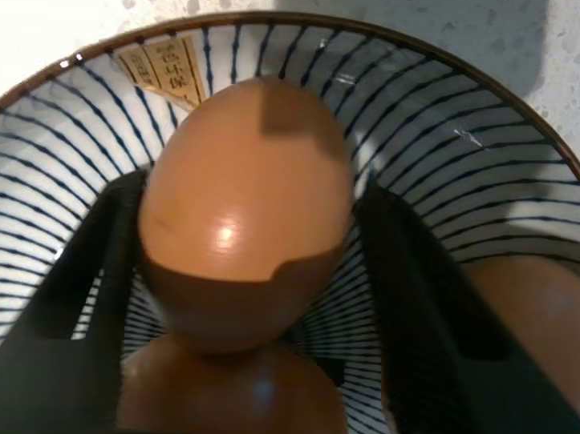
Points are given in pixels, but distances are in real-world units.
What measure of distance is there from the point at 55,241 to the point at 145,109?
1.73 inches

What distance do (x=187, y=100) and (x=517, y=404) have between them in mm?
88

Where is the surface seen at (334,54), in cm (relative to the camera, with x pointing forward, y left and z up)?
(12.5, -1.0, 3.8)

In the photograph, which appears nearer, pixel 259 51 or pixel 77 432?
pixel 77 432

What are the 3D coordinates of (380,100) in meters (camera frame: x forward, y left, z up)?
(0.134, -0.022, 0.029)

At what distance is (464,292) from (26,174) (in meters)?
0.10

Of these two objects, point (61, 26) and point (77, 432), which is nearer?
point (77, 432)

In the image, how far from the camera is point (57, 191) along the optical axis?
0.421 ft

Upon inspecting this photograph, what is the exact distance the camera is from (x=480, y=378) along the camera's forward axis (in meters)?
0.08

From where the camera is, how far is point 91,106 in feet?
0.40

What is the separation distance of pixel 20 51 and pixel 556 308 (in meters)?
0.14

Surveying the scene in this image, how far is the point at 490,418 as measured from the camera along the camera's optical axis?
75mm

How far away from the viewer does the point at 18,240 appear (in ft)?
0.42

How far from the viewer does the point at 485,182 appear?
0.15m

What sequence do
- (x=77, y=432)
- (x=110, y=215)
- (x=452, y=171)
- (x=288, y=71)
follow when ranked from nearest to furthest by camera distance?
(x=77, y=432), (x=110, y=215), (x=288, y=71), (x=452, y=171)

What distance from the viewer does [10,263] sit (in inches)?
5.03

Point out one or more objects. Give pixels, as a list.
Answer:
- egg (246,203)

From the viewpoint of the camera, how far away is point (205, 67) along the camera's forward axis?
0.385 ft
